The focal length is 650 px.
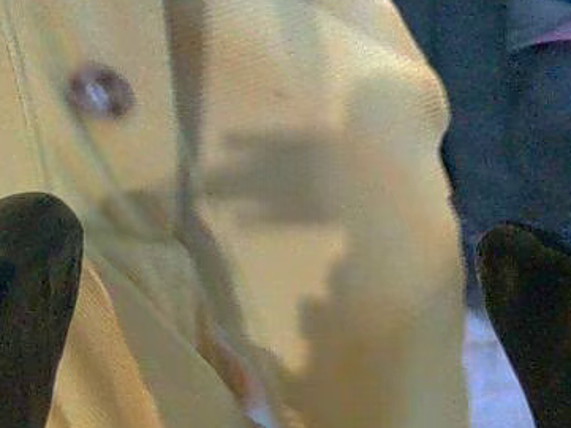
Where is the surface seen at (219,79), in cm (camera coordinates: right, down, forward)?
(-1.4, -2.9, 13.5)

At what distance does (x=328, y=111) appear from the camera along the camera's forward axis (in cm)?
14.3

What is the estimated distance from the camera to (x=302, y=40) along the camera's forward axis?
5.27 inches

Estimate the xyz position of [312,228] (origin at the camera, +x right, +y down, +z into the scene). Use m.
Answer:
(0.006, 0.004, 0.159)

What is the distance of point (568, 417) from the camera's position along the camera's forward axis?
3.31 inches

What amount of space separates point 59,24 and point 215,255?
0.225 feet

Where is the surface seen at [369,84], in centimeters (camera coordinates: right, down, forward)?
(1.8, -2.8, 14.1)

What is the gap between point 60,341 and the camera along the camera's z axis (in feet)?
0.32

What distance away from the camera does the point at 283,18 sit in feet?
0.43

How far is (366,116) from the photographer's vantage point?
0.14m

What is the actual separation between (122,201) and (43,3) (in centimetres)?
4.3

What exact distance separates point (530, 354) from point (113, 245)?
0.275ft

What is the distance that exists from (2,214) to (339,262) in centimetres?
9.2

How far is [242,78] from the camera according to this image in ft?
0.45

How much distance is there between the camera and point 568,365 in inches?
3.29

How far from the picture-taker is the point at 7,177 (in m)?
0.13
